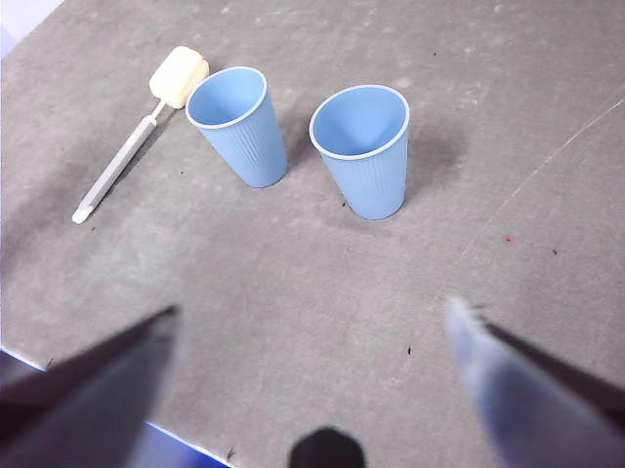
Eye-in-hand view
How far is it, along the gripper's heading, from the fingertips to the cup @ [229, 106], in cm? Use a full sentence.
To be level with the cup @ [229, 106], the gripper must still advance 36.7 centimeters.

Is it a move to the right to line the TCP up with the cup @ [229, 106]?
No.

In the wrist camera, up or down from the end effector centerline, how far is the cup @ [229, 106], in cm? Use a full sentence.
The gripper's vertical error to the cup @ [229, 106], expressed in its own frame, is 2.8 centimeters up.

